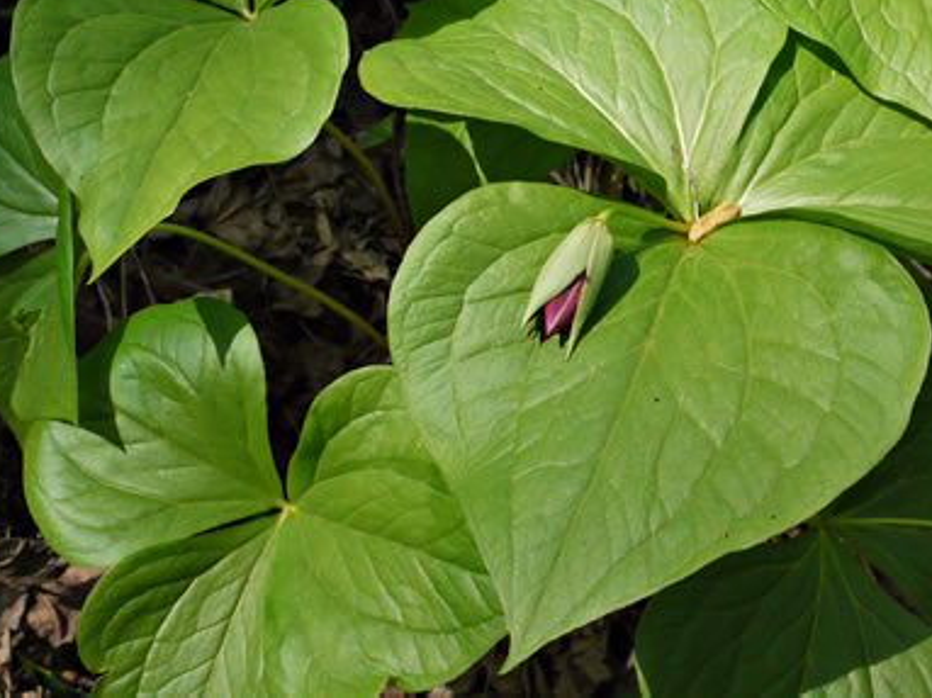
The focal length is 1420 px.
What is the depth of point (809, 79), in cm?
39.9
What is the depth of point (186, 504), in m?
0.389
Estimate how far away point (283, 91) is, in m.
0.361
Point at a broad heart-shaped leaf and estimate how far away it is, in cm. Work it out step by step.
Position in the image: (648, 392)
Edge pixels: (419, 421), (925, 353)
Apparent size = sqrt((925 - 419)**2 + (421 - 353)**2) = 511 px
Real size ~ 11.8 cm
Depth = focal length * real size / apparent size = 1420 * 11.8 / 511 = 32.8 cm
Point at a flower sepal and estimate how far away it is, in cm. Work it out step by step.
Position in the image: (570, 280)
Edge pixels: (543, 339), (602, 215)
Apparent size = sqrt((602 - 543)**2 + (339 - 215)**2) = 137 px
Real size ~ 3.2 cm
Depth = focal length * real size / apparent size = 1420 * 3.2 / 137 = 33.2 cm
